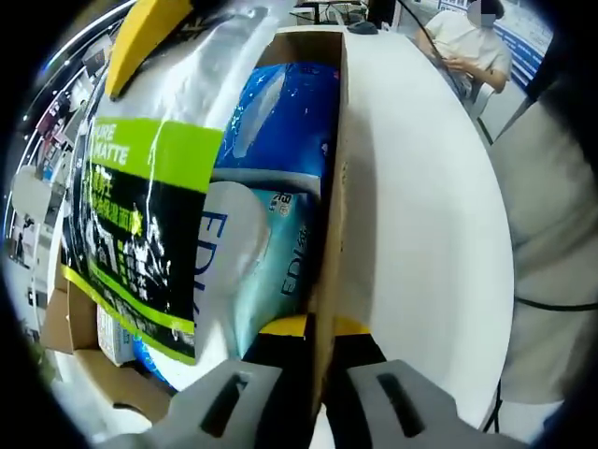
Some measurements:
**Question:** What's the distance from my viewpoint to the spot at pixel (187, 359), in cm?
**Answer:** The camera is 6cm from the spot at pixel (187, 359).

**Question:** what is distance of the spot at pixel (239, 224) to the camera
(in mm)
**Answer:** Maybe 82mm.

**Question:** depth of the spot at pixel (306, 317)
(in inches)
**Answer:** It's roughly 4in from the lens.

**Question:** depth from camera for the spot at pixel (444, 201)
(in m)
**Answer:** That's 0.14m.

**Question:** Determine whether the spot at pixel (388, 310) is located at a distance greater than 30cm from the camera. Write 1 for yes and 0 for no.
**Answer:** 0

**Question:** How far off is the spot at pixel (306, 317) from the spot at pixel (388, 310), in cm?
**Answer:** Looks like 6cm.

